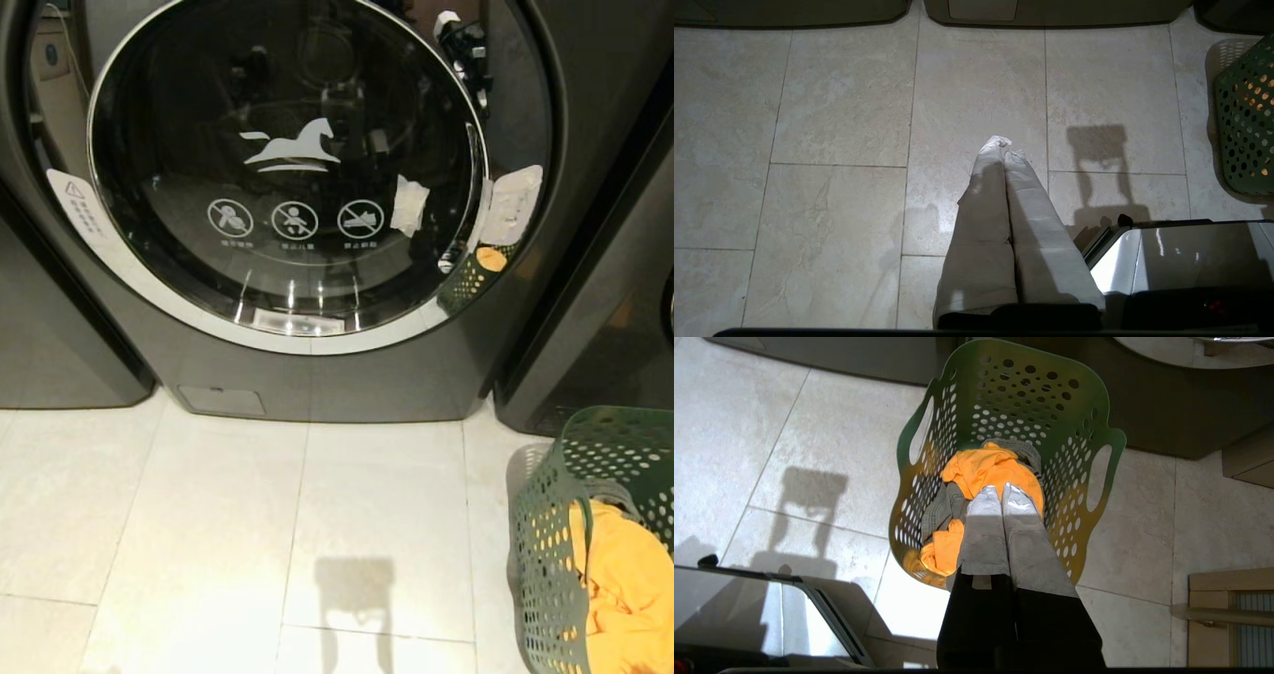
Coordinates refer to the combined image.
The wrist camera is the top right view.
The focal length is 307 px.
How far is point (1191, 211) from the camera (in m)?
0.748
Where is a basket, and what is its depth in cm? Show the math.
Location: (1246, 117)
Edges: (1243, 52), (1243, 193)
Size in pixels = 193 - 52 = 141 px
Actual size: about 33.1 cm
Depth = focal length * actual size / size in pixels = 307 * 33.1 / 141 = 72.1 cm
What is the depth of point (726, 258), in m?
0.752
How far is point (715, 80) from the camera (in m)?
0.840
